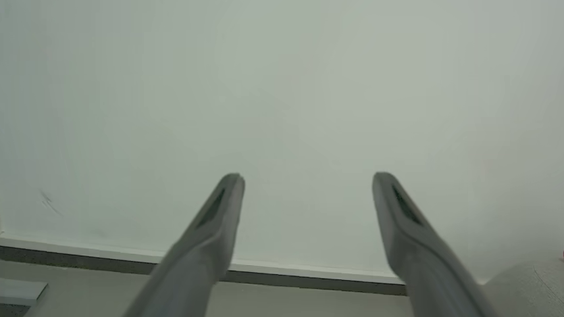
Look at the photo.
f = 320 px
What's the distance from my viewpoint to point (241, 142), in centimeters? Leave out the unit.
65

Camera-wise, point (471, 45) or point (162, 304), which is closer?
point (162, 304)

I'd like the distance from the camera to point (298, 109). Measure in centimeters. Leave out the unit.
63

Next, the distance between point (36, 92) and point (298, 109). Measure in centimeters. Leave out the unit.
48

So how far away from us is point (94, 81) in this picture, in centimeters? Leave out the unit.
59

Point (55, 254) and point (471, 45): distance, in centimeters? Leave out the unit.
98

